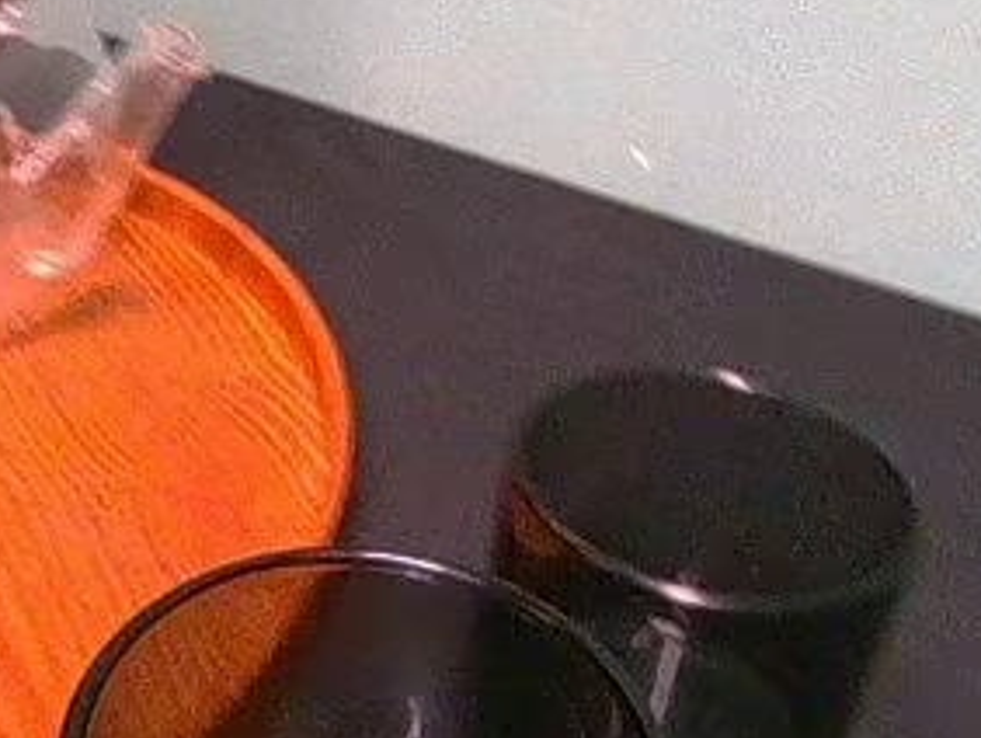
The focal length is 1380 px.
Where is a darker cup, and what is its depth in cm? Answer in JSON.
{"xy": [725, 537], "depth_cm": 25.5}
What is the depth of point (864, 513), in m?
0.23
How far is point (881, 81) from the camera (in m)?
0.39
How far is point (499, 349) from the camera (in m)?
0.36
